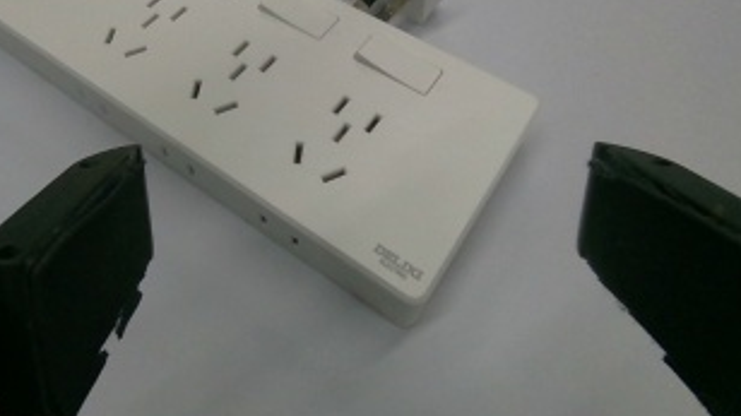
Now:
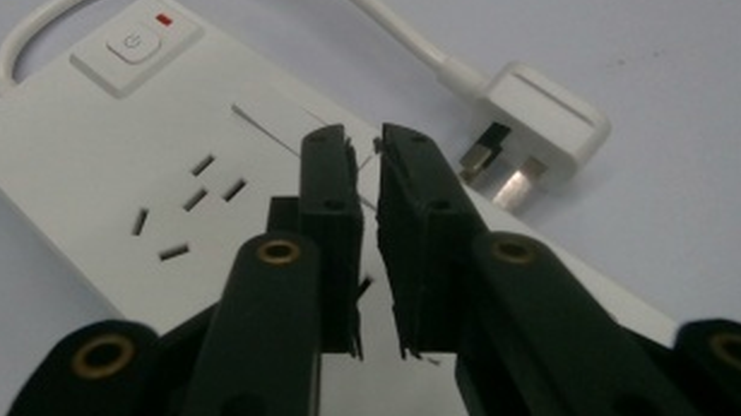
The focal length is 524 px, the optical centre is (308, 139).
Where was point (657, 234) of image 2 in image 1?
[495, 45]
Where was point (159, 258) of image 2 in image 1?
[125, 55]
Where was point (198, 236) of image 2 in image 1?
[153, 41]
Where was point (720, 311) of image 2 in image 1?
[534, 88]
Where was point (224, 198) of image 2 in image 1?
[171, 18]
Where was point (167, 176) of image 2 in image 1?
[128, 8]
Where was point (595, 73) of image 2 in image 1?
out of view
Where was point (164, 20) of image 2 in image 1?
out of view
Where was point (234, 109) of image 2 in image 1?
out of view
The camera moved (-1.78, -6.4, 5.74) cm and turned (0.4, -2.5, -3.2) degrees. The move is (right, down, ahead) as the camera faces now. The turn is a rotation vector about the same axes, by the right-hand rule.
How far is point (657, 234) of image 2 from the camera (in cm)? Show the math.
Same point in image 1: (495, 45)
Lens distortion: small
Corrected for the turn = (495, 45) rotated by (-0.4, 2.5, 3.2) degrees = (526, 59)
Shift in y = 59 − 234 = -175 px
Pixels from centre = 59 − 139 = -80 px
Depth = (focal length × move down − pixels from centre × move ahead) ÷ shift = (524 × (-6.4) − (-80) × 5.74) ÷ (-175) = (-3353.6 − (-459.2)) ÷ (-175) = -2894.4 ÷ (-175) = 16.5 cm
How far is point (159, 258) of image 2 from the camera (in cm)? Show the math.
Same point in image 1: (125, 55)
Lens distortion: small
Corrected for the turn = (125, 55) rotated by (-0.4, 2.5, 3.2) degrees = (155, 51)
Shift in y = 51 − 258 = -207 px
Pixels from centre = 51 − 139 = -88 px
Depth = (focal length × move down − pixels from centre × move ahead) ÷ shift = (524 × (-6.4) − (-88) × 5.74) ÷ (-207) = (-3353.6 − (-505.12)) ÷ (-207) = -2848.48 ÷ (-207) = 13.8 cm
